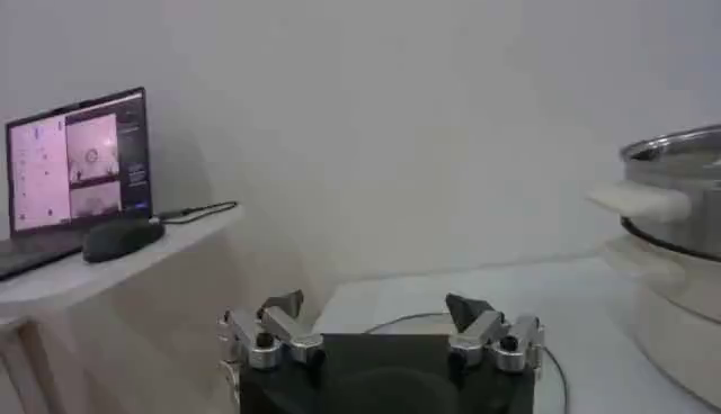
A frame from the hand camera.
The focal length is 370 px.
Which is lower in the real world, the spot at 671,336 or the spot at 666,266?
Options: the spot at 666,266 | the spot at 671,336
the spot at 671,336
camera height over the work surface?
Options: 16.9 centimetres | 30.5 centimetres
30.5 centimetres
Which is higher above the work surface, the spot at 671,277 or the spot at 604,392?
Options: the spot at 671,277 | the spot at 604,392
the spot at 671,277
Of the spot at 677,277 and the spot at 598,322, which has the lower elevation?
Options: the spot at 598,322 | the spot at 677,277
the spot at 598,322
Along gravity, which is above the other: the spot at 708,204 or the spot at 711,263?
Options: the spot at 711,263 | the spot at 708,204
the spot at 708,204
